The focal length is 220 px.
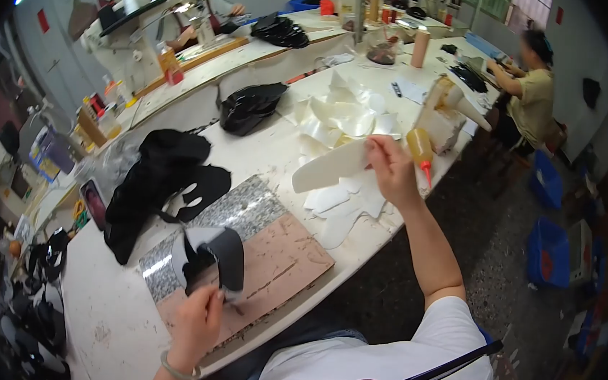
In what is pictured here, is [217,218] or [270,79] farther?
[270,79]

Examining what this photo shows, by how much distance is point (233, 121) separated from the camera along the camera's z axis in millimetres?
591

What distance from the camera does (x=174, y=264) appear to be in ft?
1.361

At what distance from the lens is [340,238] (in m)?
0.462

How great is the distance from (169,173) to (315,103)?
427mm

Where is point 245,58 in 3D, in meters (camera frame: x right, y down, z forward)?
(-0.219, -0.502, 0.719)

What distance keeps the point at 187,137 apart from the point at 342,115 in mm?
462

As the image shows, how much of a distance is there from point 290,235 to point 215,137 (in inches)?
15.35

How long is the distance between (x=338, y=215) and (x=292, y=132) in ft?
0.940

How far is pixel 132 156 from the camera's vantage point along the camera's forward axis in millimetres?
548

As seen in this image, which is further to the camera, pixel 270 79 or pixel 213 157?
pixel 270 79

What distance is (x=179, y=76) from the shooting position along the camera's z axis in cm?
66.4

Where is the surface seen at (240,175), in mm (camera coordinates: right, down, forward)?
(-162, -36, 556)

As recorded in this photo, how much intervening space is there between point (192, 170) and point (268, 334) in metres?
0.460

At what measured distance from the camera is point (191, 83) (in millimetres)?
656

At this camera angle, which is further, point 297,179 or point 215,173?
point 215,173

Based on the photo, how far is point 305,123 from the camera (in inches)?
23.52

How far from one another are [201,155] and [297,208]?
0.318 m

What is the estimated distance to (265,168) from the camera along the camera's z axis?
1.863ft

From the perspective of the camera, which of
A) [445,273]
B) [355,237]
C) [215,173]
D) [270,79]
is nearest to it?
[445,273]

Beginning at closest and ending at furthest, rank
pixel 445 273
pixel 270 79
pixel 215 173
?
pixel 445 273
pixel 215 173
pixel 270 79

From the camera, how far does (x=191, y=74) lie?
2.259 feet

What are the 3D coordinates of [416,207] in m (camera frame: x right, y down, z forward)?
(0.166, 0.026, 0.298)
